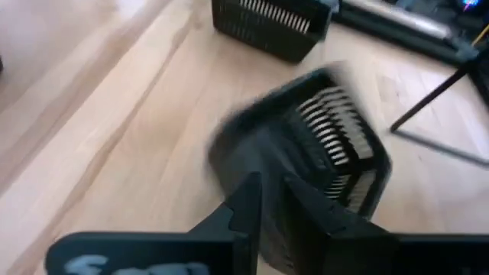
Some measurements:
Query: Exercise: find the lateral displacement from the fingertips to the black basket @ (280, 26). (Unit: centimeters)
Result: 3.2 cm to the right
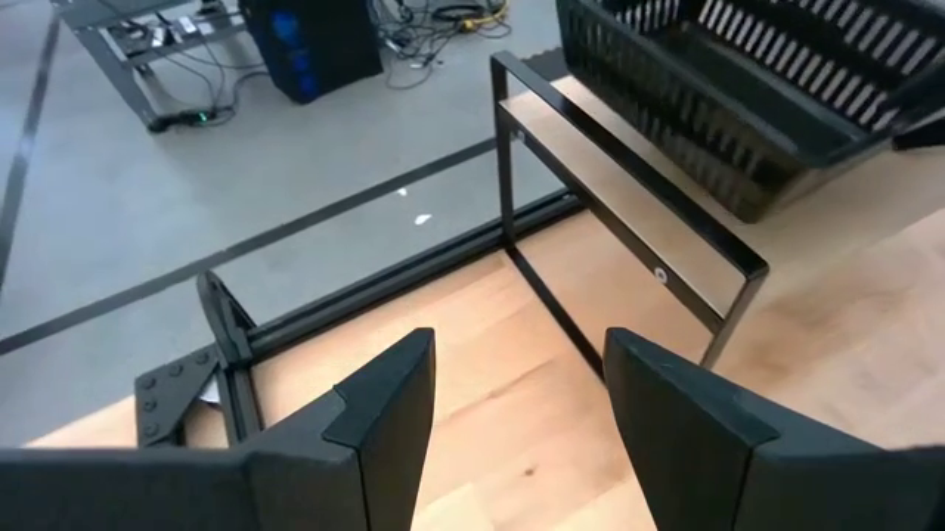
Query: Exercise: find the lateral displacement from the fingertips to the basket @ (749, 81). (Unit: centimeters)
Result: 14.6 cm to the right
